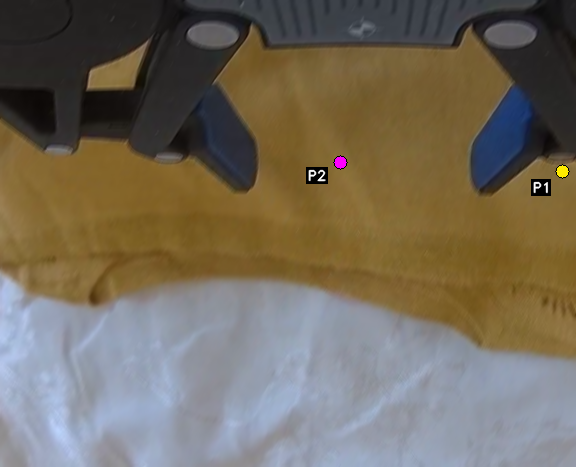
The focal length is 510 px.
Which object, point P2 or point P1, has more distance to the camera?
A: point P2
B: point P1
A
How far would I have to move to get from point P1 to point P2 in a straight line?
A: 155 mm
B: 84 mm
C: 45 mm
B
